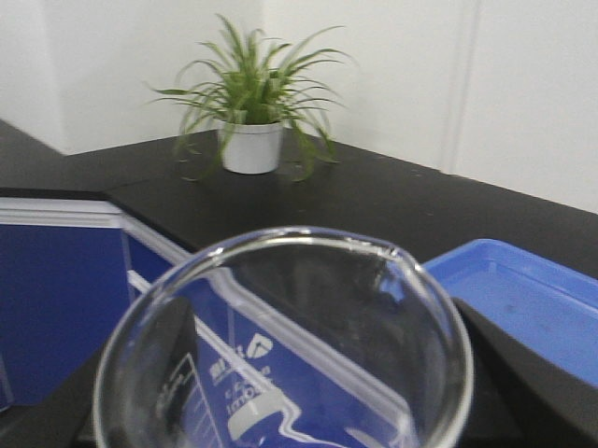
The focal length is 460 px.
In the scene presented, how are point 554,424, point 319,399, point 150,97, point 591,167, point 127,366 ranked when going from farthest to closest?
1. point 150,97
2. point 591,167
3. point 319,399
4. point 127,366
5. point 554,424

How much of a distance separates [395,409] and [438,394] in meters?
0.018

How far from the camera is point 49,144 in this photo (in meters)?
1.280

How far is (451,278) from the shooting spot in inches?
29.45

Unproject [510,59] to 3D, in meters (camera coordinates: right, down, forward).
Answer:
(0.489, -0.351, 1.075)

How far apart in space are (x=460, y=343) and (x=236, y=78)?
108.9 centimetres

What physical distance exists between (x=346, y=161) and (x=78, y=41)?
2.459 ft

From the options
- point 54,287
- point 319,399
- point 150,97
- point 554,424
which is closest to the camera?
point 554,424

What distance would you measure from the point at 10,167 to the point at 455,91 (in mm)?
1122

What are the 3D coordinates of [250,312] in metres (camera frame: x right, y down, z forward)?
(-0.012, 0.026, 0.114)

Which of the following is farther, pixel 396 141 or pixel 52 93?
pixel 396 141

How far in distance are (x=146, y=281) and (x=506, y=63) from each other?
97.7cm

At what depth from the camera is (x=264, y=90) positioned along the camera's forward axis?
1.096 metres

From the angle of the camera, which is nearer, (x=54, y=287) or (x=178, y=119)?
(x=54, y=287)

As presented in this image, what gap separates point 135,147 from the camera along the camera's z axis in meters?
1.313

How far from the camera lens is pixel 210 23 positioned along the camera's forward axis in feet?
4.645

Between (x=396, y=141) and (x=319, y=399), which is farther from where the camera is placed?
(x=396, y=141)

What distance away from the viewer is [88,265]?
43.49 inches

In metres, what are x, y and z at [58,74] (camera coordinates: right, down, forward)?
(-0.594, -0.335, 1.137)

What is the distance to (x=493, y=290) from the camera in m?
0.725

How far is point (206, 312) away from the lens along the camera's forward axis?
0.116 meters

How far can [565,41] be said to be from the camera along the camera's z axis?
991mm

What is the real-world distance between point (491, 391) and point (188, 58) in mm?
1440
